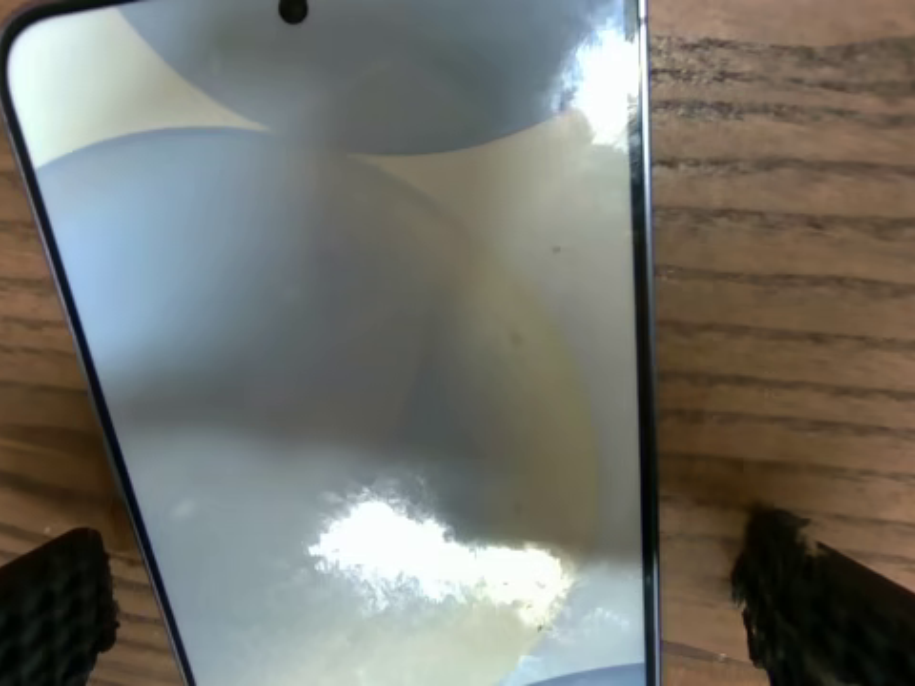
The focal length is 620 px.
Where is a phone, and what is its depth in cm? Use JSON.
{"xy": [338, 174], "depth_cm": 7.3}
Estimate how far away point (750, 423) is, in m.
0.089
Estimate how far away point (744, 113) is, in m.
0.077
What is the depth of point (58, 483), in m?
0.098
